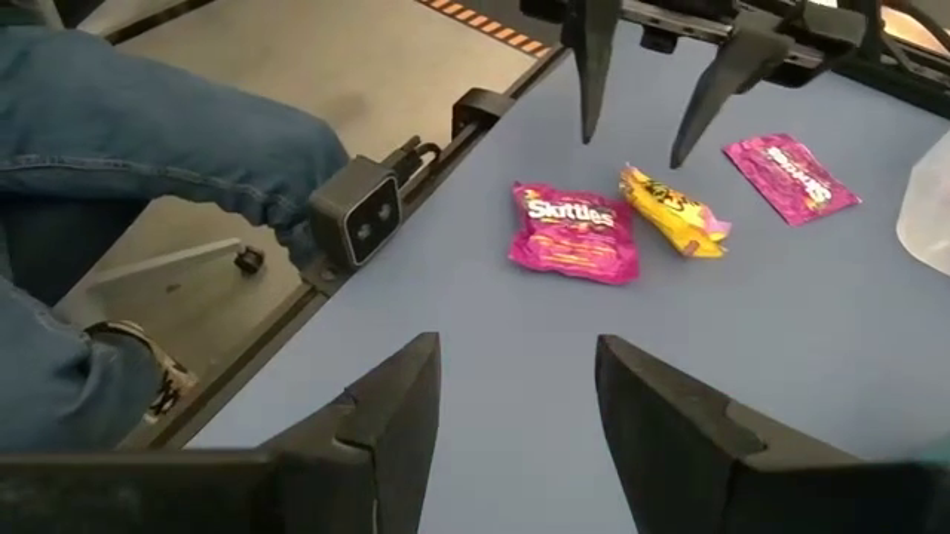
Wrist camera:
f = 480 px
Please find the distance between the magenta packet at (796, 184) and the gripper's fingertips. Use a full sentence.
The straight-line distance between the gripper tips and the magenta packet at (796, 184) is 346 mm.
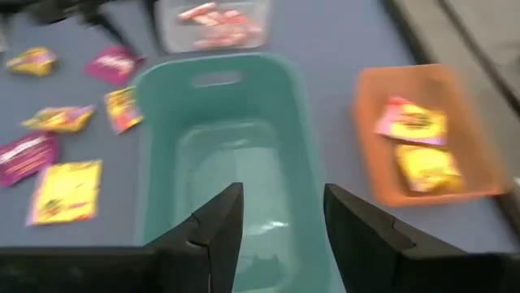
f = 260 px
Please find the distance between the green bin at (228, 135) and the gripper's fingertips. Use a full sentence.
The straight-line distance between the gripper tips and the green bin at (228, 135) is 286 mm.
